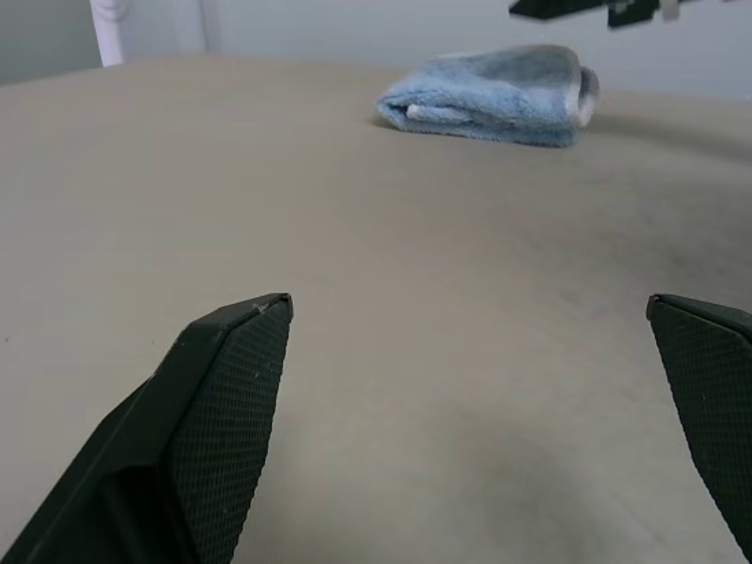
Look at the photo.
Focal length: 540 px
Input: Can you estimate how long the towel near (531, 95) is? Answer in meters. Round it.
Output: I make the towel near (531, 95) about 0.16 m.
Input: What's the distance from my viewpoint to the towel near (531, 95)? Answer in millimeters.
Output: Roughly 394 mm.
